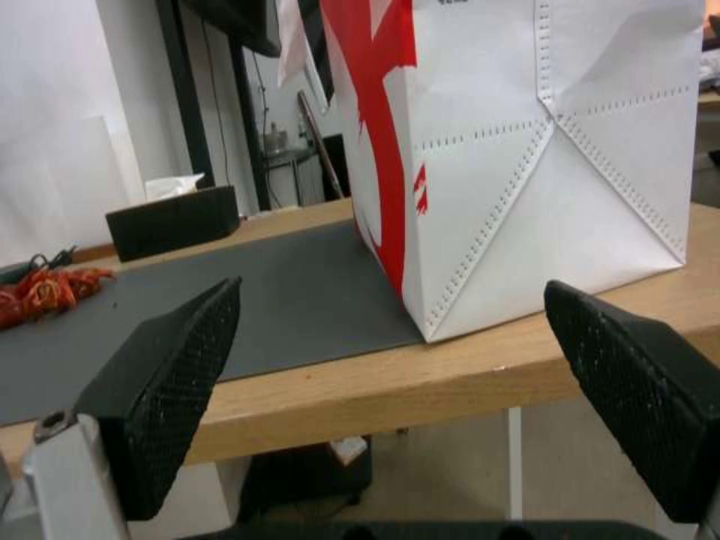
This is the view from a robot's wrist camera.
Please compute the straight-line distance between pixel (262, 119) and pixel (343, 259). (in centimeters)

138.9cm

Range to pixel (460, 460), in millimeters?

1222mm

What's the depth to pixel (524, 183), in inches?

9.4in

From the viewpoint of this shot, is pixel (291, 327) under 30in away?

yes

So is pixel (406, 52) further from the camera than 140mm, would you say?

yes

